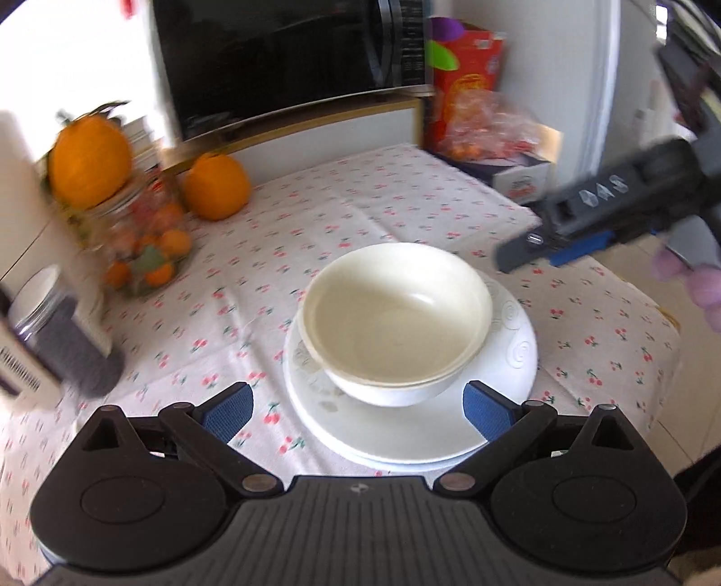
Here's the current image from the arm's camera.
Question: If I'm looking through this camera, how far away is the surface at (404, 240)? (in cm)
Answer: About 37.7 centimetres.

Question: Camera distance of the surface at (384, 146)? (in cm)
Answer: Approximately 61.1 centimetres.

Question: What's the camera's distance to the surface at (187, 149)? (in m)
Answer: Roughly 0.466 metres from the viewpoint.

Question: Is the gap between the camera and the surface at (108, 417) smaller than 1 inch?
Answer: No

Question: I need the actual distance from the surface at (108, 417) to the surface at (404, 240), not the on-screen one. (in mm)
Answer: About 345 millimetres apart.

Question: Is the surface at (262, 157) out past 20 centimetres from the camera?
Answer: Yes

